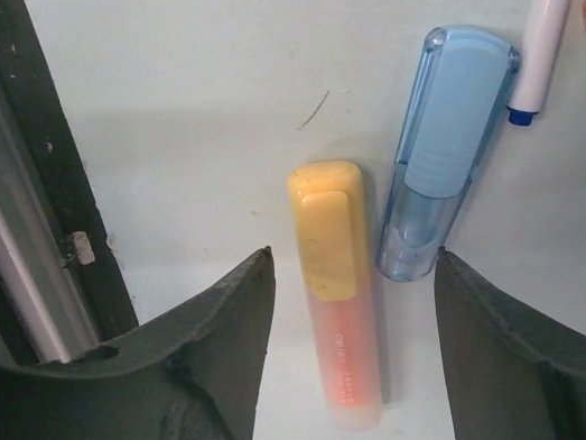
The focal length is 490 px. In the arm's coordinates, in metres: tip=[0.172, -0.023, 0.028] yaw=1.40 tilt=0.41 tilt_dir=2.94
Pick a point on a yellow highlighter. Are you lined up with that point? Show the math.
Yellow highlighter: pixel (325, 183)
Spot straight below the gripper: (352, 244)
Error right in the image ≈ -0.008 m
Error up in the image ≈ 0.020 m
Image right, in the arm's axes = (cos(yaw), sin(yaw)) = (cos(1.40), sin(1.40)) = (0.170, 0.985)
Image up, in the arm's axes = (-sin(yaw), cos(yaw)) = (-0.985, 0.170)
Move = error right * image right + error up * image up = -0.008 * (0.170, 0.985) + 0.020 * (-0.985, 0.170) = (-0.021, -0.004) m
Goal = tip + move = (0.172, -0.023) + (-0.021, -0.004) = (0.151, -0.027) m
Distance to move = sqrt((-0.021)^2 + (-0.004)^2) = 0.021 m
Lined up (within 0.02 m)? 0.021 >= 0.02, so no
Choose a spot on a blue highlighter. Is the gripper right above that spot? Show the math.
Blue highlighter: pixel (467, 69)
Spot straight below the gripper: (352, 244)
Error right in the image ≈ 0.032 m
Error up in the image ≈ 0.055 m
Image right, in the arm's axes = (cos(yaw), sin(yaw)) = (cos(1.40), sin(1.40)) = (0.170, 0.985)
Image up, in the arm's axes = (-sin(yaw), cos(yaw)) = (-0.985, 0.170)
Move = error right * image right + error up * image up = 0.032 * (0.170, 0.985) + 0.055 * (-0.985, 0.170) = (-0.049, 0.041) m
Goal = tip + move = (0.172, -0.023) + (-0.049, 0.041) = (0.123, 0.018) m
Distance to move = sqrt((-0.049)^2 + 0.041^2) = 0.064 m
Lined up (within 0.02 m)? 0.064 >= 0.02, so no
